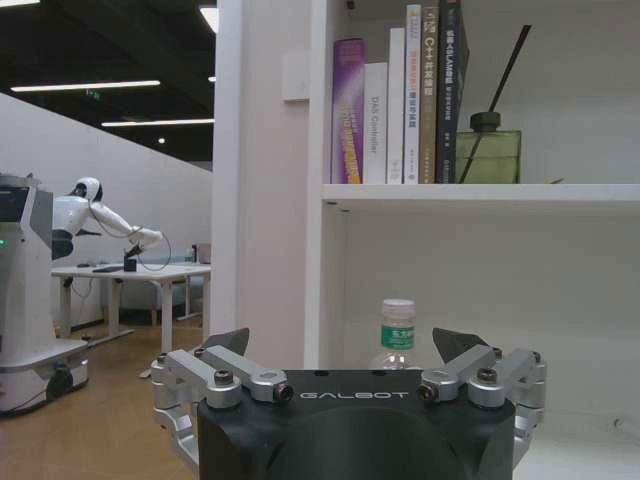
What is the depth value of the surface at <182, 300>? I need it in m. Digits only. 4.73
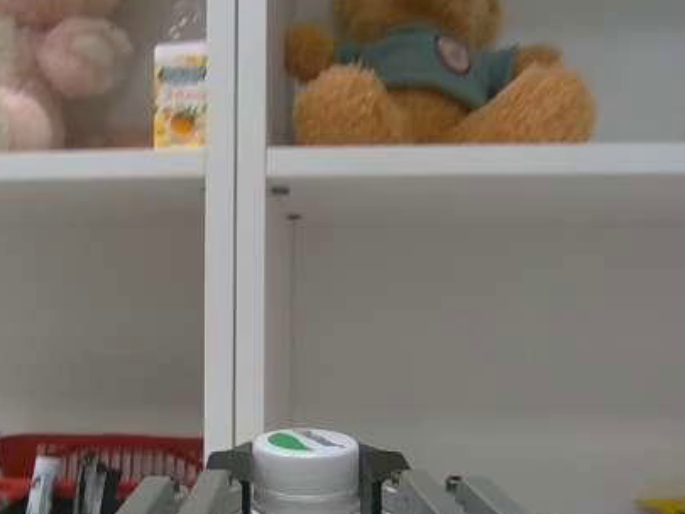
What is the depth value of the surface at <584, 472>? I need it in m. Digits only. 0.63
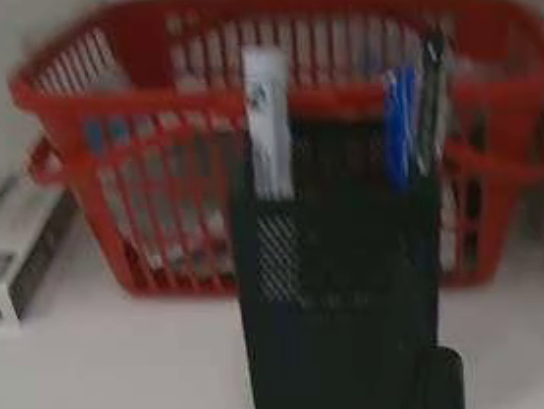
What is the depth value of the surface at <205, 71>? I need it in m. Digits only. 0.50
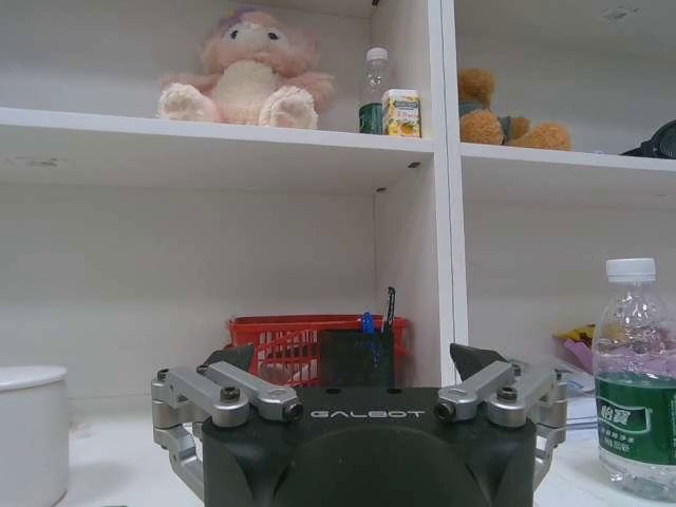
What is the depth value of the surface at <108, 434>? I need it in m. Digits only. 0.45
